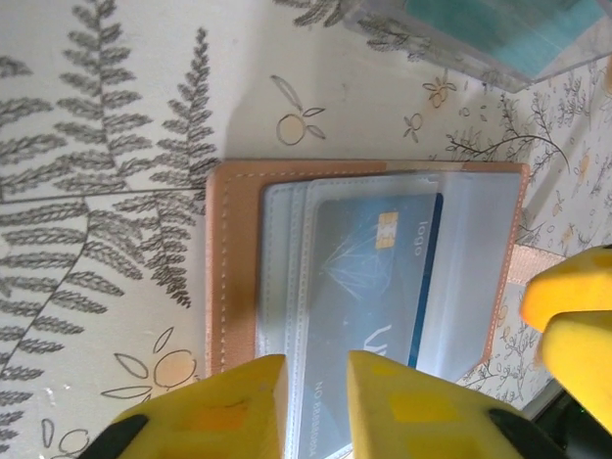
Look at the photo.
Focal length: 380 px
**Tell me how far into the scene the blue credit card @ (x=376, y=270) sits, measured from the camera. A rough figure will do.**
~12 cm

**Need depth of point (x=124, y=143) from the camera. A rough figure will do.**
~8 cm

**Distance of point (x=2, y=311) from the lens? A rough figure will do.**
~7 cm

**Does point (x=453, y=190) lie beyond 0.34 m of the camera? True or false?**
False

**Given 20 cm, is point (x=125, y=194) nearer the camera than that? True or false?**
True

